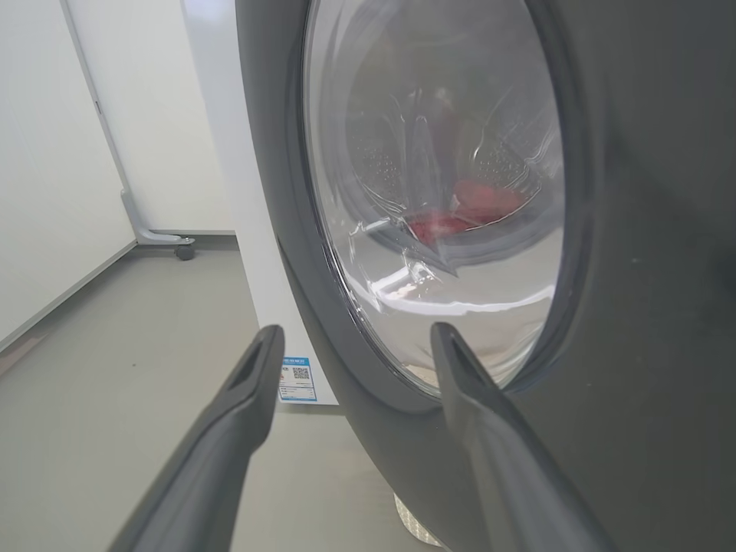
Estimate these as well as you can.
Prompt: Say whether the spot at (49, 492) is located less than 200 millimetres from the camera that shot this.
A. Yes
B. No
Response: B.

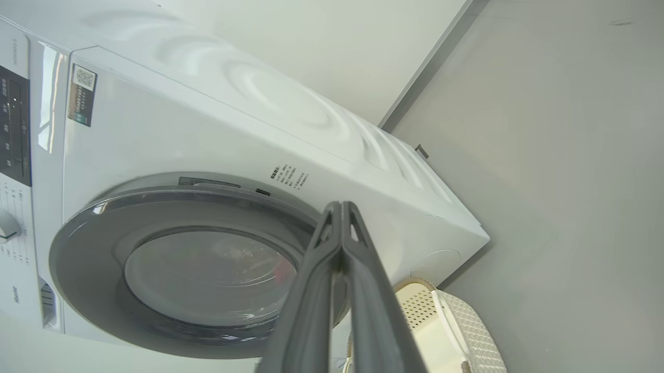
Prompt: Say whether the spot at (181, 140) is located less than 600 millimetres from the camera that shot this.
A. No
B. Yes
Response: B.

